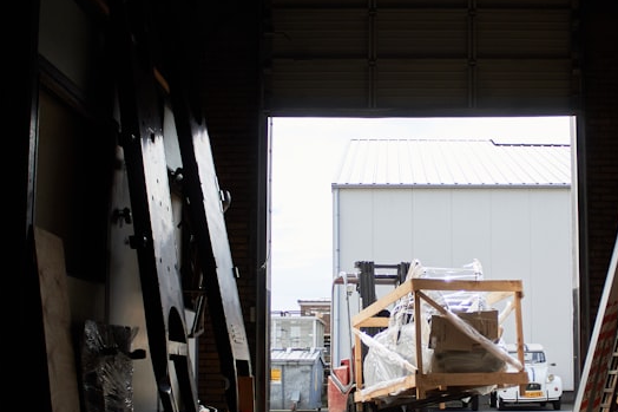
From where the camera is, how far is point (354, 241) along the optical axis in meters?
27.5

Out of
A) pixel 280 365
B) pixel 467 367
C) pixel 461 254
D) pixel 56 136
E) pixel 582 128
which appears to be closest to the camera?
pixel 56 136

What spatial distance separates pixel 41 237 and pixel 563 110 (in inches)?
269

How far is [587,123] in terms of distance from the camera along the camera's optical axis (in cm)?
1033

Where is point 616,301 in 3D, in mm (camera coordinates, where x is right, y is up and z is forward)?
(3361, -1036, 9350)

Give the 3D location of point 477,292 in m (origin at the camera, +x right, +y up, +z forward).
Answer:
(2.53, -1.29, 13.16)

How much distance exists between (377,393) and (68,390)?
29.0 feet

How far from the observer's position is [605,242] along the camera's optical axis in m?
10.1

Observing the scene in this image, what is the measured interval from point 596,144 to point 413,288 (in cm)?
339

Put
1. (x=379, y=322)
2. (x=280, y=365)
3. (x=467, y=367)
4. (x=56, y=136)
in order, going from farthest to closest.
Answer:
(x=280, y=365) → (x=379, y=322) → (x=467, y=367) → (x=56, y=136)

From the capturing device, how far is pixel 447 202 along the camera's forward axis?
27.5 metres

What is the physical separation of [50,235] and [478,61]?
20.8 ft

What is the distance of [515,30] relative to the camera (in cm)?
1077

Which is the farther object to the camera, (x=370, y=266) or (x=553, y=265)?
(x=553, y=265)

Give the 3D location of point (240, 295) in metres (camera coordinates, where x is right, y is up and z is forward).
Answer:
(-0.80, -1.04, 10.41)

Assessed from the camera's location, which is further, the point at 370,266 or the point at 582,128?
the point at 370,266

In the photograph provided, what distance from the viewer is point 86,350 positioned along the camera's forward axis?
611 centimetres

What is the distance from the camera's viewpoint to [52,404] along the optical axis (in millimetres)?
5409

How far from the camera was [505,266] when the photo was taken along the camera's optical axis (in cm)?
2710

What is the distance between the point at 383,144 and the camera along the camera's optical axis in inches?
1247

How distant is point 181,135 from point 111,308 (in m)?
2.04

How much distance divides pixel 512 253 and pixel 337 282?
406 inches

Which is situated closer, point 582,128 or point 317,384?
point 582,128
